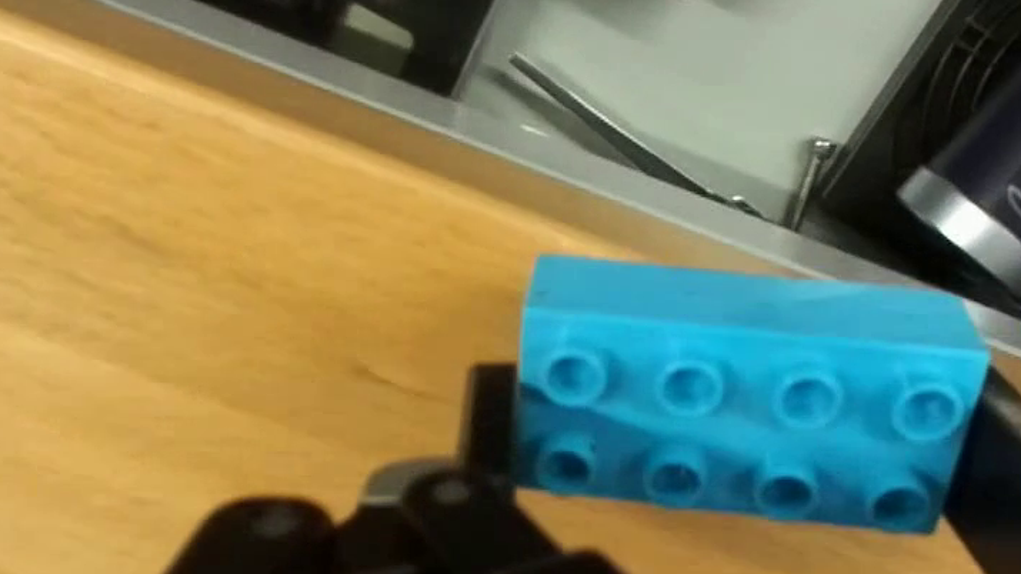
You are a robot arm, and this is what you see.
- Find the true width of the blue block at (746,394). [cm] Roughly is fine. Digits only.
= 4
